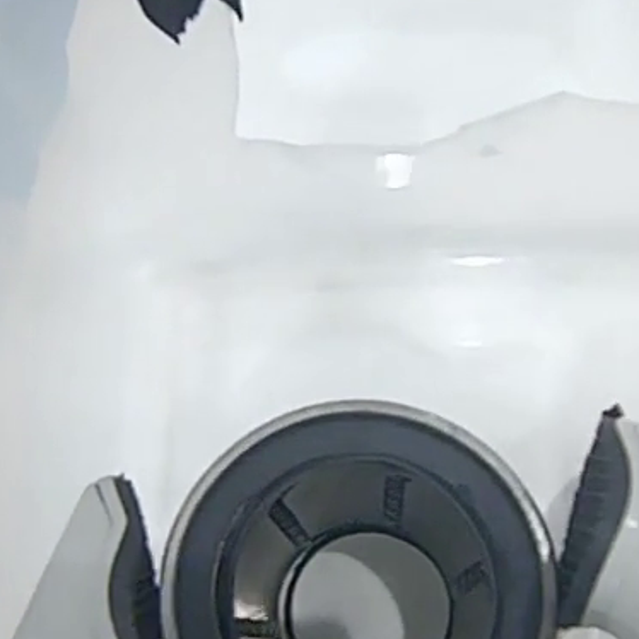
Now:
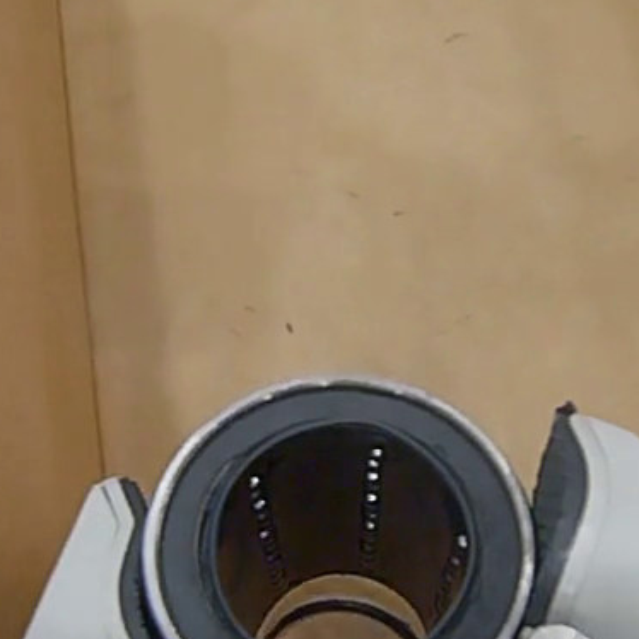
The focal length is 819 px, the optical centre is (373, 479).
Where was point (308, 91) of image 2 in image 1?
out of view
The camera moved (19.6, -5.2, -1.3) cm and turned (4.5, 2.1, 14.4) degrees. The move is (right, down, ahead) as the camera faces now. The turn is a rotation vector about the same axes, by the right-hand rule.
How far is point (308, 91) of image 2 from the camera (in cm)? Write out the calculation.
Match in image 1: out of view, so can't triangulate
Estimated depth ≈ 21.8 cm
